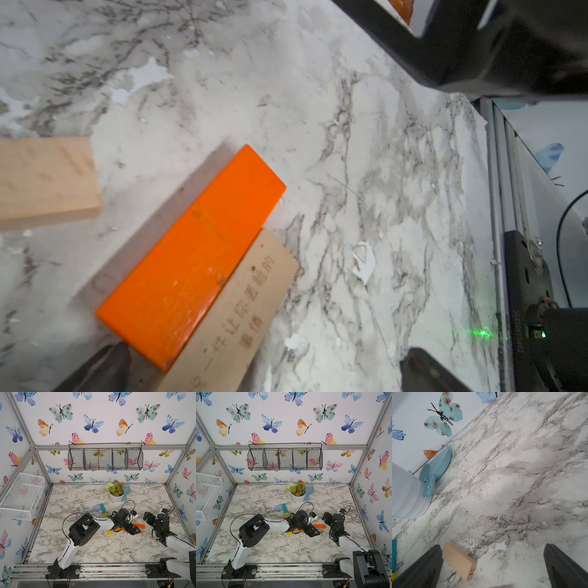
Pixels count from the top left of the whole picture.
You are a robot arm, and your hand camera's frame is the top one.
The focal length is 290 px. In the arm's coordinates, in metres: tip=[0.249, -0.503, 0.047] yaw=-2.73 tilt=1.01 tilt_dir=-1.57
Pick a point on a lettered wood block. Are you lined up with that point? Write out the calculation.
Lettered wood block: pixel (231, 347)
Spot straight below the gripper: (234, 355)
Error right in the picture ≈ -0.001 m
Error up in the picture ≈ 0.003 m
Picture right, in the arm's axes = (cos(yaw), sin(yaw)) = (cos(-2.73), sin(-2.73)) = (-0.916, -0.400)
Picture up, in the arm's axes = (-sin(yaw), cos(yaw)) = (0.400, -0.916)
Move = error right · picture right + error up · picture up = -0.001 · (-0.916, -0.400) + 0.003 · (0.400, -0.916) = (0.002, -0.002) m
Goal = tip + move = (0.249, -0.503) + (0.002, -0.002) = (0.251, -0.505) m
Distance to move = √(0.002² + (-0.002)²) = 0.003 m
Lined up (within 0.02 m)? 0.003 < 0.02, so yes
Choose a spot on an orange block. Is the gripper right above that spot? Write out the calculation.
Orange block: pixel (195, 258)
Spot straight below the gripper: (234, 355)
Error right in the picture ≈ -0.018 m
Error up in the picture ≈ 0.032 m
Picture right, in the arm's axes = (cos(yaw), sin(yaw)) = (cos(-2.73), sin(-2.73)) = (-0.916, -0.400)
Picture up, in the arm's axes = (-sin(yaw), cos(yaw)) = (0.400, -0.916)
Move = error right · picture right + error up · picture up = -0.018 · (-0.916, -0.400) + 0.032 · (0.400, -0.916) = (0.029, -0.022) m
Goal = tip + move = (0.249, -0.503) + (0.029, -0.022) = (0.278, -0.525) m
Distance to move = √(0.029² + (-0.022)²) = 0.036 m
Lined up (within 0.02 m)? 0.036 ≥ 0.02, so no
